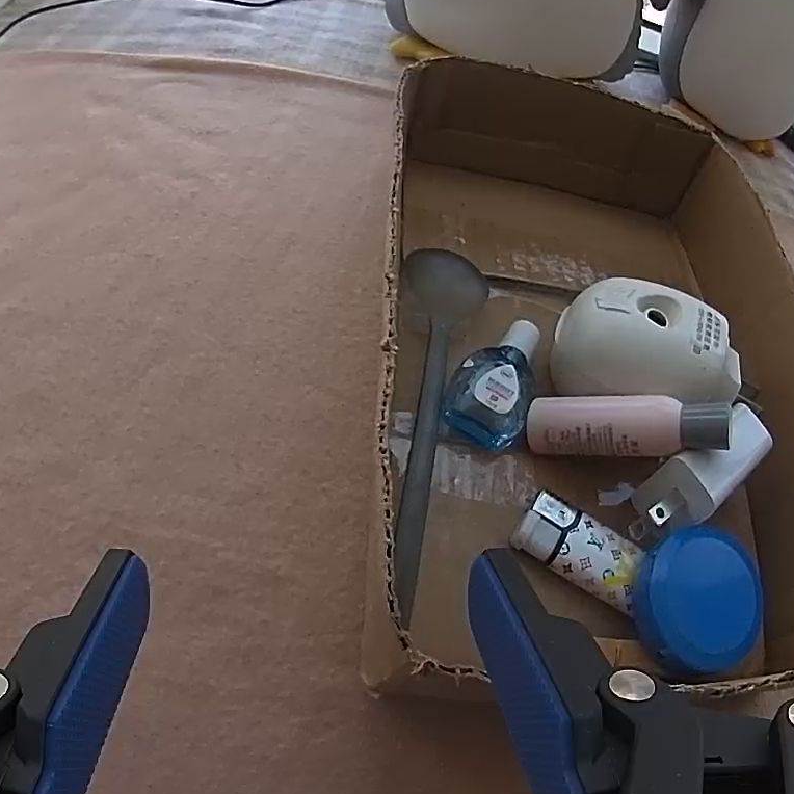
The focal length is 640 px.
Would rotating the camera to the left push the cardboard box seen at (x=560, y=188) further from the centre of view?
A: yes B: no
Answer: A
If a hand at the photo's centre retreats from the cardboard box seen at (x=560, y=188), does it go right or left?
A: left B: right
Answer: A
